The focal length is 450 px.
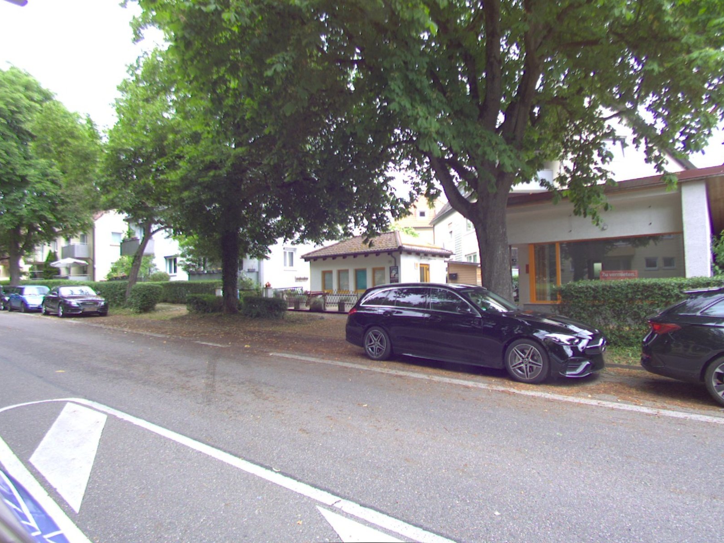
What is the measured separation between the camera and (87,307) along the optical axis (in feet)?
65.7

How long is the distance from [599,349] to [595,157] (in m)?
4.70

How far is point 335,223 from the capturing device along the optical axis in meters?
17.2

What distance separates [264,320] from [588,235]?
10677 mm

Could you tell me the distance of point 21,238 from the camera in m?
36.1

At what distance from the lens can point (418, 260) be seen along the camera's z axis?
2208 centimetres

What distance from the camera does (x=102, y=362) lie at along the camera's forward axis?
850cm

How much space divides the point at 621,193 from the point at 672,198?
125cm

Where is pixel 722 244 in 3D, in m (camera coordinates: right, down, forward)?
(10.66, -0.79, 13.04)

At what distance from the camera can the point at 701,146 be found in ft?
22.5

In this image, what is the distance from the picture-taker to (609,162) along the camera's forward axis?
9.23 metres

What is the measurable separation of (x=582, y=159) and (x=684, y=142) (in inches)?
98.7

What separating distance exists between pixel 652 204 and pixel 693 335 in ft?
28.5

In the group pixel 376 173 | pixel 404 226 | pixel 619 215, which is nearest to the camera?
pixel 376 173

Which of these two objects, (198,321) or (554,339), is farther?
(198,321)

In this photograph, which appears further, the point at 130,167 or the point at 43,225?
the point at 43,225

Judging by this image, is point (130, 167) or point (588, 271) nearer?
point (130, 167)

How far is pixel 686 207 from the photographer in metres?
11.6

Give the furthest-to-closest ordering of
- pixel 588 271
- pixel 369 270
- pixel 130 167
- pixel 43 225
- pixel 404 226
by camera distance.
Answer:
1. pixel 404 226
2. pixel 43 225
3. pixel 369 270
4. pixel 588 271
5. pixel 130 167

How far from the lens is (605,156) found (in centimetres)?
919

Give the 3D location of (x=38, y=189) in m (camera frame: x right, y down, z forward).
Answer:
(-22.37, -5.49, 31.83)

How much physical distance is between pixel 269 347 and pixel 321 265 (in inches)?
553

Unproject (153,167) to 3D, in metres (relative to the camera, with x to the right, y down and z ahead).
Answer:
(-6.36, -3.09, 13.94)
